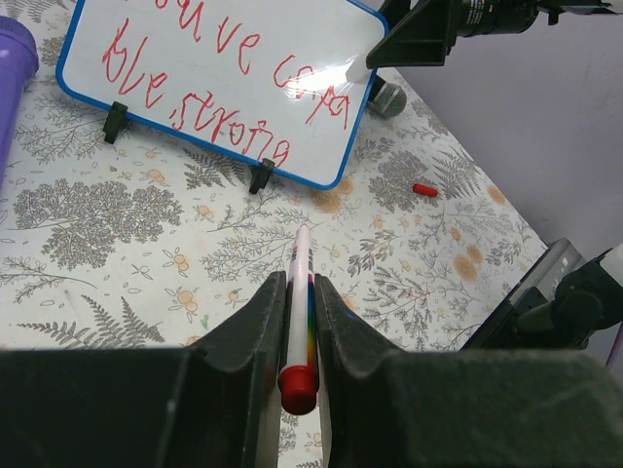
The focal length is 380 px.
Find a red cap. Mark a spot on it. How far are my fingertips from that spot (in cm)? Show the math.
Where the fingertips would meet: at (300, 283), depth ~ 14.9 cm
Red cap: at (297, 380), depth ~ 9.1 cm
Forward = object depth - fingertip depth = 9.1 - 14.9 = -5.8 cm
Right of the fingertips ~ 0.0 cm
Down from the fingertips ~ 1.6 cm
Total distance = sqrt(forward**2 + right**2 + down**2) = sqrt((-5.8)**2 + 0.0**2 + 1.6**2) = 6.0 cm
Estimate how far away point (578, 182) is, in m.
0.64
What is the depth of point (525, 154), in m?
0.68
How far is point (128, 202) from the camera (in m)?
0.35
